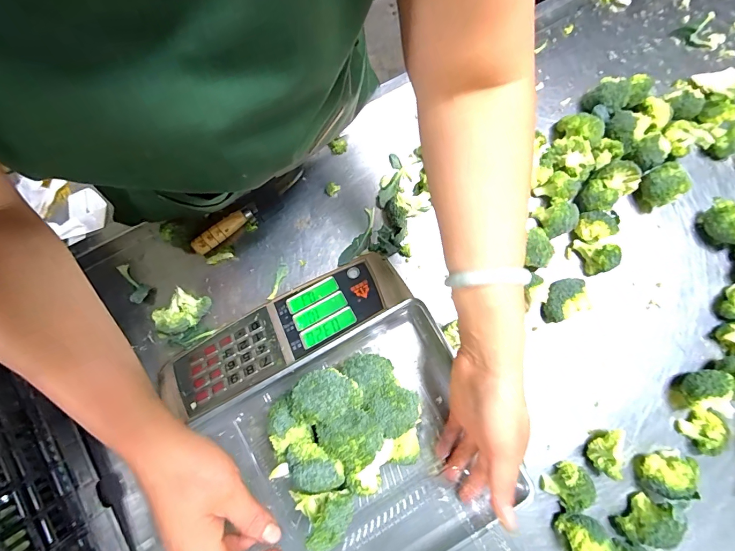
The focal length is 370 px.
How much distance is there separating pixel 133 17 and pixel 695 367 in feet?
2.29

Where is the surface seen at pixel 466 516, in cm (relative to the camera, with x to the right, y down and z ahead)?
(9.9, 24.1, 37.0)

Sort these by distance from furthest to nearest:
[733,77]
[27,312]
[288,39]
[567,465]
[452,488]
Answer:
[733,77] → [567,465] → [452,488] → [27,312] → [288,39]

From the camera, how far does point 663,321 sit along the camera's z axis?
52.7 centimetres

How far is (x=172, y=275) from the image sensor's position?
55.9 cm

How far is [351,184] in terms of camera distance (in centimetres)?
56.9

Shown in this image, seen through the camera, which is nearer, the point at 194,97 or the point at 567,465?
the point at 194,97

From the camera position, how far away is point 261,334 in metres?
0.48

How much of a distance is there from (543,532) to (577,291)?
0.31 metres

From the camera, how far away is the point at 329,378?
0.34 meters

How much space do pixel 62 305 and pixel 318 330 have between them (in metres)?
0.26

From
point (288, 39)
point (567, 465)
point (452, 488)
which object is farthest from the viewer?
point (567, 465)

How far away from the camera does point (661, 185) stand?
1.695ft

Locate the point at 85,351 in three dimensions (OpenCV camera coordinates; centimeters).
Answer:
(-20.6, 5.6, 27.0)

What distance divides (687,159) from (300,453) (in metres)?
0.70

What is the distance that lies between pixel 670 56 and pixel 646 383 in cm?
51.9

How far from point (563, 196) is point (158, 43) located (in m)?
0.51

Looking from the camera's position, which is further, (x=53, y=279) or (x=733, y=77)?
(x=733, y=77)

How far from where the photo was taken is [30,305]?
10.22 inches

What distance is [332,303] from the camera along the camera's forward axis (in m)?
0.49

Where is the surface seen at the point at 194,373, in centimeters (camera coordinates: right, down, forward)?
(-21.5, 12.3, 46.2)

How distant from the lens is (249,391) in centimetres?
40.5
